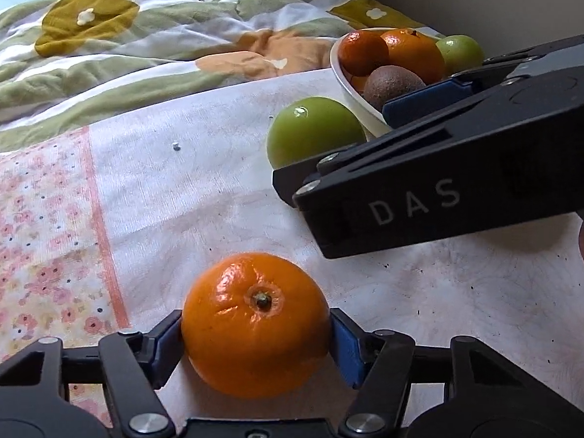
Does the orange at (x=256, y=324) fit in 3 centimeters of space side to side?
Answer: no
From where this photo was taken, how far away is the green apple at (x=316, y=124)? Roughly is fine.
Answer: Approximately 18 centimeters.
